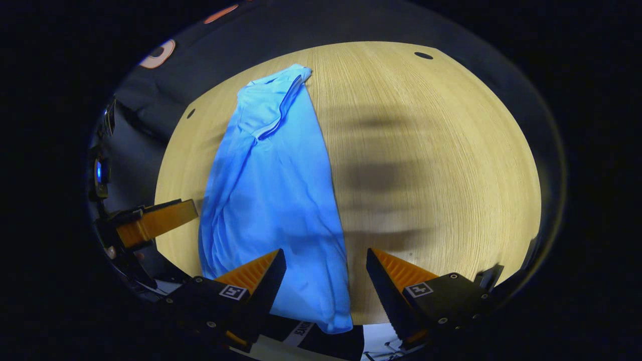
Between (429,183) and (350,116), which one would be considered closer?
(429,183)

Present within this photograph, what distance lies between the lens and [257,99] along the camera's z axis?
259 mm

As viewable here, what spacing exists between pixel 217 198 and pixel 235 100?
0.309 metres

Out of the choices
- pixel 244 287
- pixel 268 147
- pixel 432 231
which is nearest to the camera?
pixel 244 287

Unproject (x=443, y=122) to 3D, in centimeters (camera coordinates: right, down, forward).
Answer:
(17.1, -9.9, 16.1)

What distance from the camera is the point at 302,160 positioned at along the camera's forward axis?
0.195 metres

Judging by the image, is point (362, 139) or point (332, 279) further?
point (362, 139)

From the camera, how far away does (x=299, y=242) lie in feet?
0.538

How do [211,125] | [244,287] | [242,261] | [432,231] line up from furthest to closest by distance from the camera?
1. [211,125]
2. [242,261]
3. [432,231]
4. [244,287]

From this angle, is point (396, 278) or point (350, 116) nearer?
point (396, 278)

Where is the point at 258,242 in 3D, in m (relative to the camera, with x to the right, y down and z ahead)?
(-0.081, 0.083, 0.179)

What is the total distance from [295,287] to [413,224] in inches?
6.13

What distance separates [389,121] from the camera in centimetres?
18.4

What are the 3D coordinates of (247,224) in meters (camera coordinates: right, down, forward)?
(-0.099, 0.061, 0.191)

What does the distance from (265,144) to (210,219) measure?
0.529 ft

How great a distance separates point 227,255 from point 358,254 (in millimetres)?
182

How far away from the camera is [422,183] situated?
152mm

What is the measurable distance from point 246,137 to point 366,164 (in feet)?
0.620

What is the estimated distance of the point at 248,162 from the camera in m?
0.221

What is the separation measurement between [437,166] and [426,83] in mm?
197

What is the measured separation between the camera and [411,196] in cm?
15.1

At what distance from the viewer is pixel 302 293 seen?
0.482 feet

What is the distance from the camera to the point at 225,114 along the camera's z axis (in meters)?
0.311
